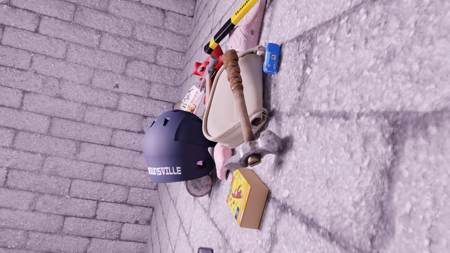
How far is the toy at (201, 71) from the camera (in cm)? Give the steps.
Edges: (219, 44), (204, 104)
Actual size across the line of sight ≈ 22.4 cm
Size in pixels = √((219 - 204)² + (104 - 44)²) = 62 px
Focal length ≈ 320 px
Depth = focal length · actual size / size in pixels = 320 · 22.4 / 62 = 115.6 cm
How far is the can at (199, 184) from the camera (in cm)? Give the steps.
Edges: (186, 190), (212, 181)
Actual size across the line of sight ≈ 9.4 cm
Size in pixels = √((212 - 186)² + (190 - 181)²) = 28 px
Depth = focal length · actual size / size in pixels = 320 · 9.4 / 28 = 107.4 cm
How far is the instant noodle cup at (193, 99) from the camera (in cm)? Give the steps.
Edges: (197, 82), (198, 116)
Actual size across the line of sight ≈ 15.3 cm
Size in pixels = √((198 - 197)² + (116 - 82)²) = 34 px
Depth = focal length · actual size / size in pixels = 320 · 15.3 / 34 = 144.0 cm
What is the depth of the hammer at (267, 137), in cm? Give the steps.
Edges: (232, 49), (235, 170)
Actual size across the line of sight ≈ 26.7 cm
Size in pixels = √((235 - 232)² + (170 - 49)²) = 121 px
Depth = focal length · actual size / size in pixels = 320 · 26.7 / 121 = 70.6 cm
